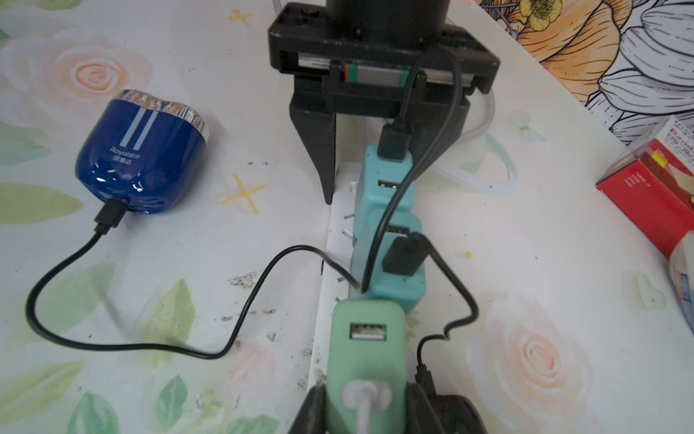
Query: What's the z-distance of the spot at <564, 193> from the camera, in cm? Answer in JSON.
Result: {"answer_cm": 28.7}
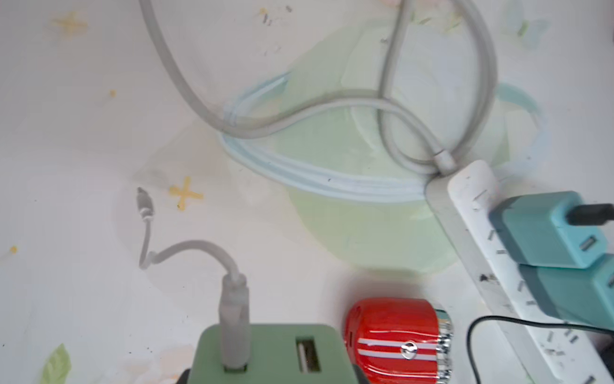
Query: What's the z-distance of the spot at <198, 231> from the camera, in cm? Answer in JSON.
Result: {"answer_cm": 21.4}
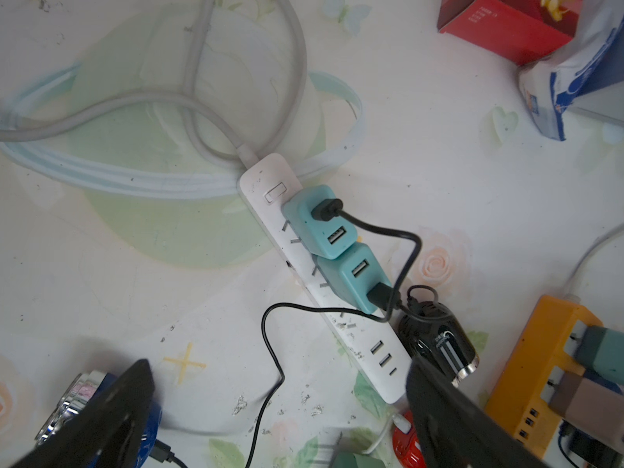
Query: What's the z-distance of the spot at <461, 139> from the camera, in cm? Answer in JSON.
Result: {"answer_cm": 28.0}
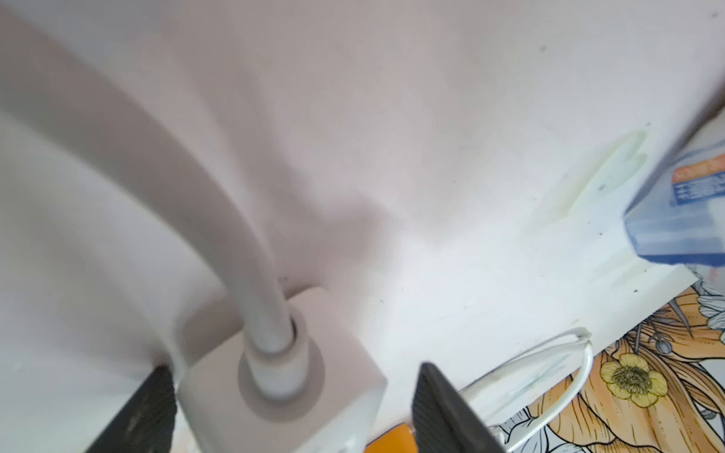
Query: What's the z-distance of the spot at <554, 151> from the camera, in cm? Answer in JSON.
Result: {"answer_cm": 12.0}
